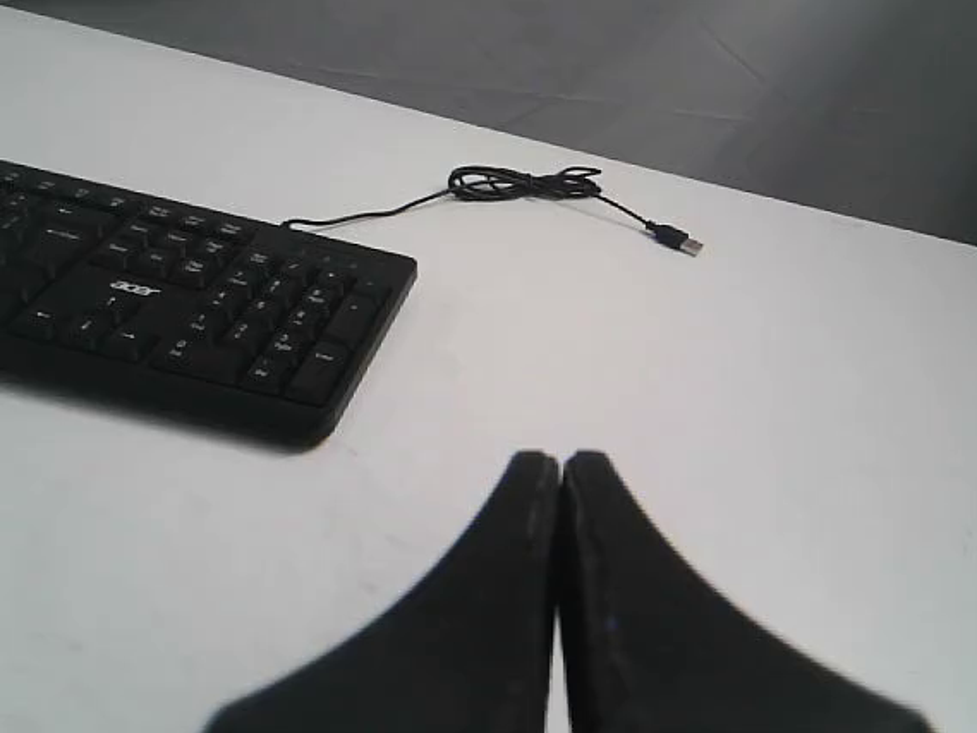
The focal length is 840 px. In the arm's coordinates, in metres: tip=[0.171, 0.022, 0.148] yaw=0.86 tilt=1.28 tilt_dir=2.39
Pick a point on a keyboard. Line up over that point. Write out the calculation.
Keyboard: at (188, 294)
Going straight down, the gripper lands: below the picture
Error right in the picture ≈ -0.142 m
Error up in the picture ≈ 0.246 m
Picture right, in the arm's axes = (cos(yaw), sin(yaw)) = (cos(0.86), sin(0.86)) = (0.652, 0.758)
Picture up, in the arm's axes = (-sin(yaw), cos(yaw)) = (-0.758, 0.652)
Move = error right × picture right + error up × picture up = -0.142 × (0.652, 0.758) + 0.246 × (-0.758, 0.652) = (-0.279, 0.053) m
Target = tip + move = (0.171, 0.022) + (-0.279, 0.053) = (-0.108, 0.075) m
Length of the move = √((-0.279)² + 0.053²) = 0.284 m
Already lined up (within 0.02 m)? 0.284 ≥ 0.02, so no
